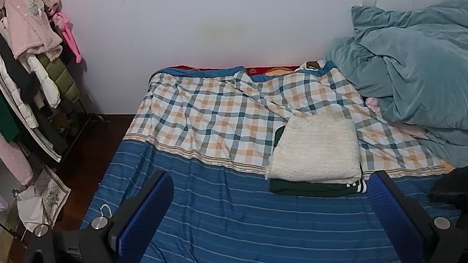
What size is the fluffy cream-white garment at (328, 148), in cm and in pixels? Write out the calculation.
Actual size: about 28.2 cm
Opposite edges: (276, 146), (359, 150)
Size in the image = sqrt((359 - 276)^2 + (150 - 146)^2) = 83 px
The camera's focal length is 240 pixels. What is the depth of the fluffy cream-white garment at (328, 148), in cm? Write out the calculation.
Depth = focal length * actual size / size in the image = 240 * 28.2 / 83 = 81.5 cm
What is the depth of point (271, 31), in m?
1.141
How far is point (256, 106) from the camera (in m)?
1.033
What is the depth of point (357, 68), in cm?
100.2
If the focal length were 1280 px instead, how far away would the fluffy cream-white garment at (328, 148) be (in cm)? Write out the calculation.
Depth = focal length * actual size / size in the image = 1280 * 28.2 / 83 = 434.9 cm
